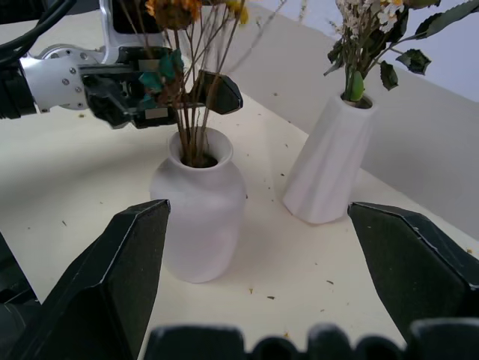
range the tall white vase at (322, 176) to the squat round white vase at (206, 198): 152 mm
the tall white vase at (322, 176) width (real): 61 mm
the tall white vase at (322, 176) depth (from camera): 313 mm
